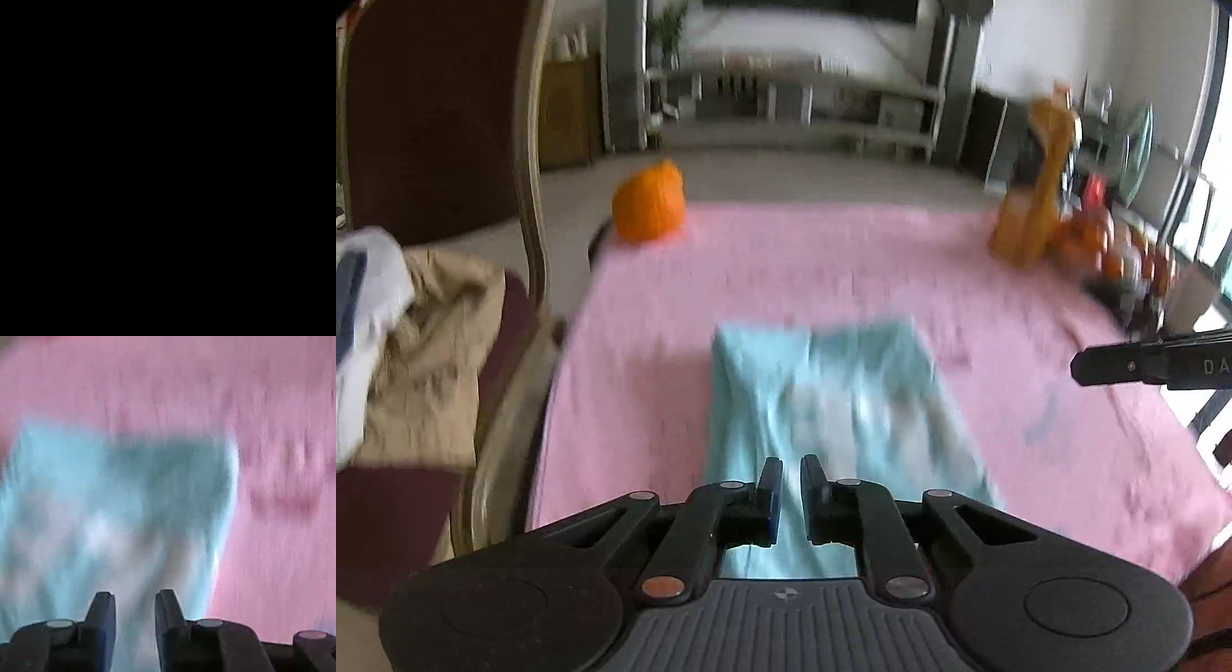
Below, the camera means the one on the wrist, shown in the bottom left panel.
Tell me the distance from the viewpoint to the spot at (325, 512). around 0.230 m
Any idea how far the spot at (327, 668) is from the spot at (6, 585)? around 0.192 m
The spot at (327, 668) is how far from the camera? around 0.075 m
